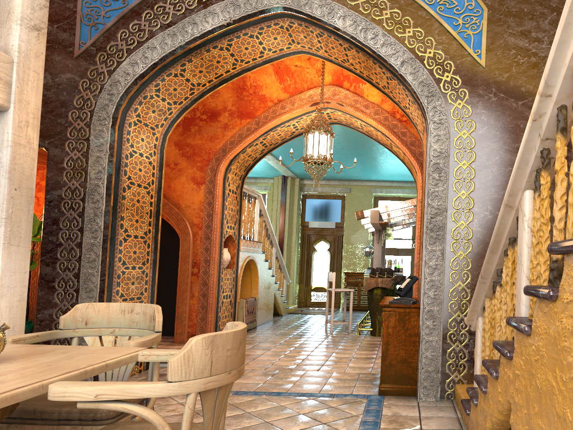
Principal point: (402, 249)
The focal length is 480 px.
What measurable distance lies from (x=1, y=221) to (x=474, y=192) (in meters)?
4.19

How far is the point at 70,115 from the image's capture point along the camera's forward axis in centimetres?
547

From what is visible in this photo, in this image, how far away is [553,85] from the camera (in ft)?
7.28

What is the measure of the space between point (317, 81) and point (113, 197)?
425cm

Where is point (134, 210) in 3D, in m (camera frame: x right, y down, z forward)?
(-3.32, -0.47, 5.90)

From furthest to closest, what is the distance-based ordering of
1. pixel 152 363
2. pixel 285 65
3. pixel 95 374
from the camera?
pixel 285 65 > pixel 152 363 > pixel 95 374

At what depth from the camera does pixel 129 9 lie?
18.0 ft

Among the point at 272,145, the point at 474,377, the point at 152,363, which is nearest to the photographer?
the point at 152,363

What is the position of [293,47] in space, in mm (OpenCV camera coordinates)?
(-1493, -2703, 6387)

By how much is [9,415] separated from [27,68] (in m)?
2.59

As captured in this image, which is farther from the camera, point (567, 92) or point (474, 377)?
point (474, 377)

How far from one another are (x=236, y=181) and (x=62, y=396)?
27.0ft

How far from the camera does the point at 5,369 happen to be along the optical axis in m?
1.90

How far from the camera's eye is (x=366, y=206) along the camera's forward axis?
1645 centimetres

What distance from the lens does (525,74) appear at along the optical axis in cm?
547

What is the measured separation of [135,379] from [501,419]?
4805 mm

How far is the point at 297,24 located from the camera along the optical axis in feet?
18.9

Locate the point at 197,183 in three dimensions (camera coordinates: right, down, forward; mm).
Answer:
(-3729, -1185, 8657)

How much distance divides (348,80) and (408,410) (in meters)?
6.00

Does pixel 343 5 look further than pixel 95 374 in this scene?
Yes

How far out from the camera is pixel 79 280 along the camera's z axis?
17.7 ft

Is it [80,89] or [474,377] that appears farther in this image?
[80,89]

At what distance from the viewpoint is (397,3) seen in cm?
551
